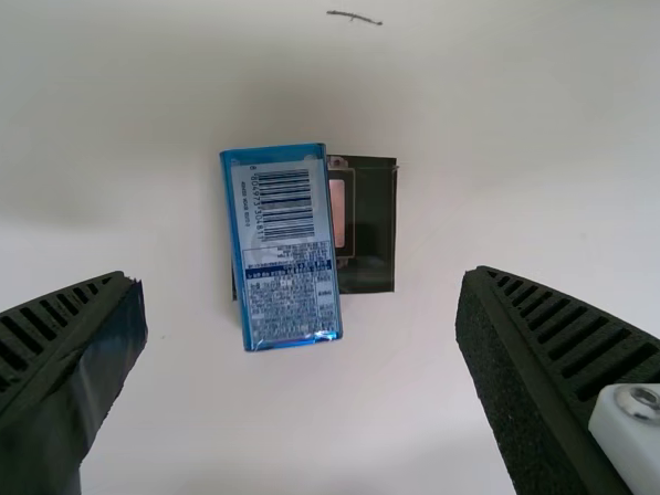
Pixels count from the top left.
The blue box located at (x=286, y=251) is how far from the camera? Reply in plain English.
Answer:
The camera sees the blue box located at (x=286, y=251) at a depth of 16.0 cm.
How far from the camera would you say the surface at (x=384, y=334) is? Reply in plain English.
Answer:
The range from the camera to the surface at (x=384, y=334) is 19.5 cm.
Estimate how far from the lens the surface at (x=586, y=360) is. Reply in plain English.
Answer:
The distance from the camera to the surface at (x=586, y=360) comes out to 7.9 cm.
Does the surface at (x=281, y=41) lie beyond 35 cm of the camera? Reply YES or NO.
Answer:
NO
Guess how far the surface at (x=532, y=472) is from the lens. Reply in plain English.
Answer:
The scene depth at the surface at (x=532, y=472) is 7.5 cm.
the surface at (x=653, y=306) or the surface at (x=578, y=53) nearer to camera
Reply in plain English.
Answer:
In the comparison between the surface at (x=653, y=306) and the surface at (x=578, y=53), the closer to the camera is the surface at (x=578, y=53).
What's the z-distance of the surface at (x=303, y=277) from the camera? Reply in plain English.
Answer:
Relative to the camera, the surface at (x=303, y=277) sits at a depth of 16.2 cm.
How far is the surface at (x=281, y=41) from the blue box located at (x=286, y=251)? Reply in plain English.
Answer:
In the real scene, the surface at (x=281, y=41) and the blue box located at (x=286, y=251) are separated by 8.3 cm, point to point.
